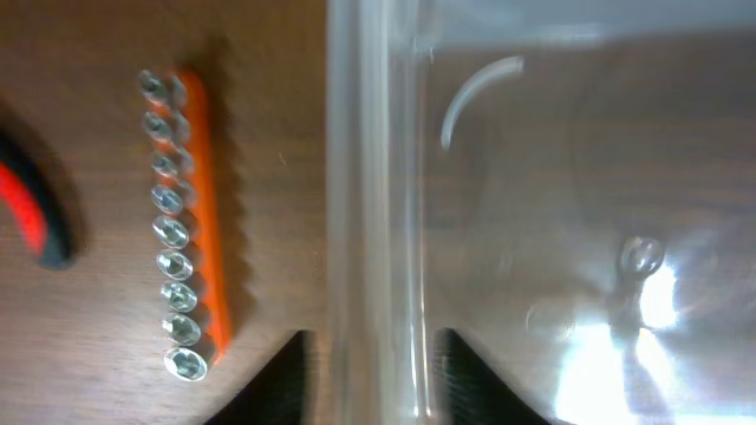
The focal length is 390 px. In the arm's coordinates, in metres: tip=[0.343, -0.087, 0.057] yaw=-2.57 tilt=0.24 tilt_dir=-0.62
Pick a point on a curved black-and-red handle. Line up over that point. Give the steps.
Curved black-and-red handle: pixel (27, 196)
Going straight down, the gripper lands at: (392, 259)
Gap right in the picture ≈ -0.150 m
Gap up in the picture ≈ 0.024 m
Picture right, in the arm's axes = (cos(yaw), sin(yaw)) = (cos(-2.57), sin(-2.57)) = (-0.841, -0.541)
Picture up, in the arm's axes = (-sin(yaw), cos(yaw)) = (0.541, -0.841)
Move = gap right × picture right + gap up × picture up = -0.150 × (-0.841, -0.541) + 0.024 × (0.541, -0.841) = (0.139, 0.061) m
Goal = tip + move = (0.343, -0.087) + (0.139, 0.061) = (0.482, -0.026) m
Distance to move = √(0.139² + 0.061²) = 0.152 m
Lined up already (within 0.02 m)? 0.152 ≥ 0.02, so no
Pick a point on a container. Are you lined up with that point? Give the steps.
Container: pixel (541, 119)
Going straight down, the gripper lands at: (392, 259)
Gap right in the picture ≈ 0.053 m
Gap up in the picture ≈ 0.057 m
Picture right, in the arm's axes = (cos(yaw), sin(yaw)) = (cos(-2.57), sin(-2.57)) = (-0.841, -0.541)
Picture up, in the arm's axes = (-sin(yaw), cos(yaw)) = (0.541, -0.841)
Move = gap right × picture right + gap up × picture up = 0.053 × (-0.841, -0.541) + 0.057 × (0.541, -0.841) = (-0.014, -0.077) m
Goal = tip + move = (0.343, -0.087) + (-0.014, -0.077) = (0.329, -0.164) m
Distance to move = √((-0.014)² + (-0.077)²) = 0.078 m
Lined up (within 0.02 m)? 0.078 ≥ 0.02, so no
